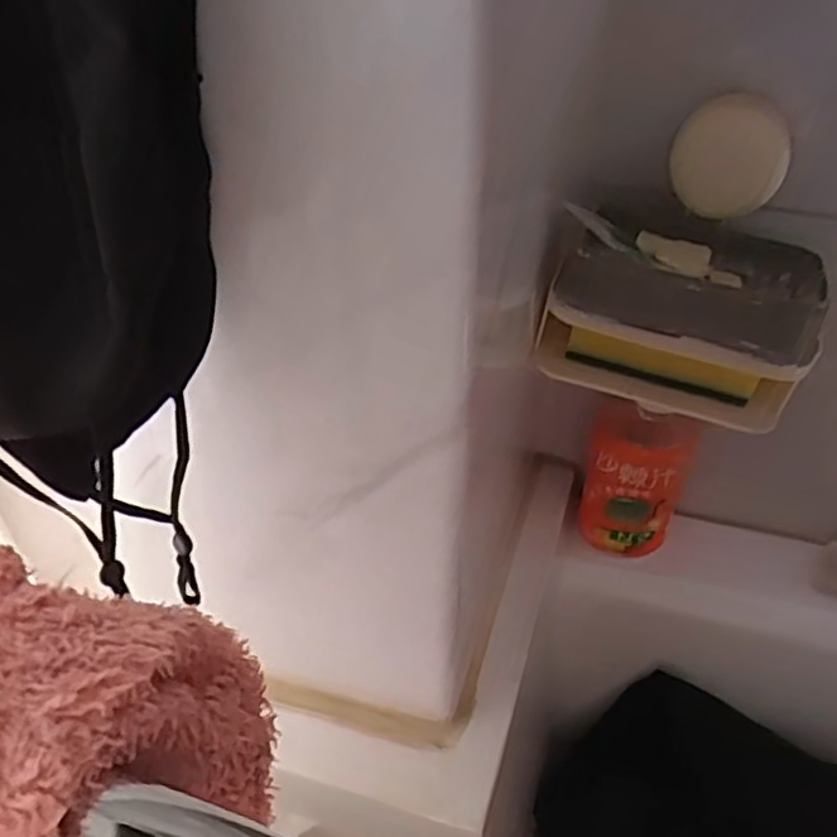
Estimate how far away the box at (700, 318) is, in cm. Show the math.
Opposite edges: (547, 284), (820, 346)
True size: about 14.6 cm
Size in the image = sqrt((820 - 547)^2 + (346 - 284)^2) = 280 px
Focal length: about 780 px
Distance from the camera = focal length * true size / size in the image = 780 * 14.6 / 280 = 40.7 cm
